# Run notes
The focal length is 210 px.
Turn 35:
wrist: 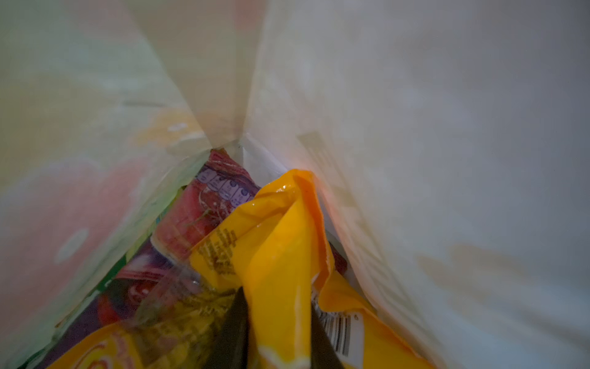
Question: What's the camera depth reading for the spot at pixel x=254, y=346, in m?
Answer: ~0.071 m

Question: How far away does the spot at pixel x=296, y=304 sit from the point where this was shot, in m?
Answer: ~0.071 m

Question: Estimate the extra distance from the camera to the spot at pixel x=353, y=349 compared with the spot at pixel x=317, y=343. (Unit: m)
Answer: ~0.021 m

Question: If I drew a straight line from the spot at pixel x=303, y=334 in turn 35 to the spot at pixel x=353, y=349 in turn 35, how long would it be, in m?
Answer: ~0.034 m

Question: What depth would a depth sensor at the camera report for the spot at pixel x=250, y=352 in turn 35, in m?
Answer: ~0.070 m

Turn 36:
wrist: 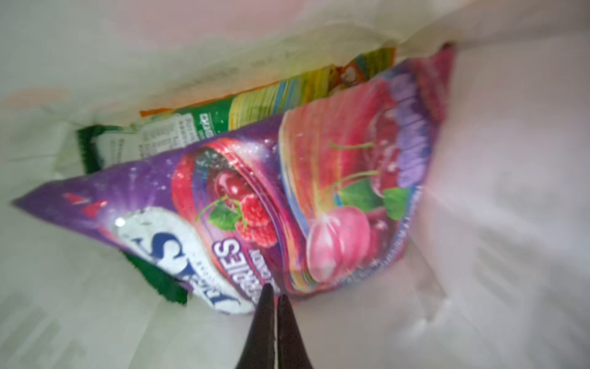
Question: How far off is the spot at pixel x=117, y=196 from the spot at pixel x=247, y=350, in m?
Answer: ~0.077 m

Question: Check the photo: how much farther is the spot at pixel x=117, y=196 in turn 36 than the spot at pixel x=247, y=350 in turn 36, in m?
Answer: ~0.027 m

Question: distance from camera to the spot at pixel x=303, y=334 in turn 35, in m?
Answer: ~0.067 m

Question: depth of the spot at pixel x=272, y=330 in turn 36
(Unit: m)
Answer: ~0.068 m

